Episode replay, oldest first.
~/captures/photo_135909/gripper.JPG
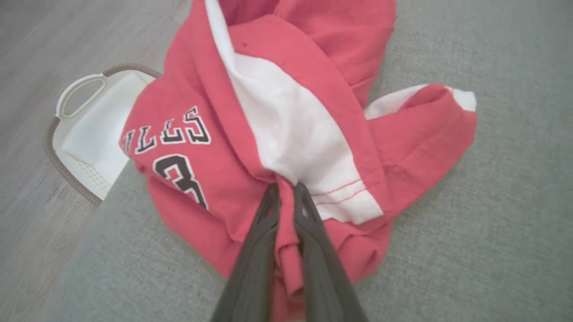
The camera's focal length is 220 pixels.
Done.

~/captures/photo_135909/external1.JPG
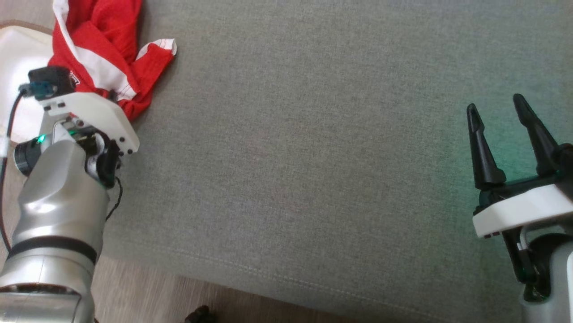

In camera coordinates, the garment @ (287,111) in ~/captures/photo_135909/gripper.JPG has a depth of 88 mm.
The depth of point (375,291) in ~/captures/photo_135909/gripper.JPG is 96 mm.
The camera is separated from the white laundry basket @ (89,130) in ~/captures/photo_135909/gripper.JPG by 430 mm.
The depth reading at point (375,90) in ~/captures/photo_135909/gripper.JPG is 129 mm.
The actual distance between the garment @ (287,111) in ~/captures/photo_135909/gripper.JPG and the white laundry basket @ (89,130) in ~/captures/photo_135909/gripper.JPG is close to 530 mm.
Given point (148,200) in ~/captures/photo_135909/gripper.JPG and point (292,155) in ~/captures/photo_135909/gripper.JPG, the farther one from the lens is point (148,200) in ~/captures/photo_135909/gripper.JPG.
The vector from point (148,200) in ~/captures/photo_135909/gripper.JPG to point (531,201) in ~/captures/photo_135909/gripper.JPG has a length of 202 mm.
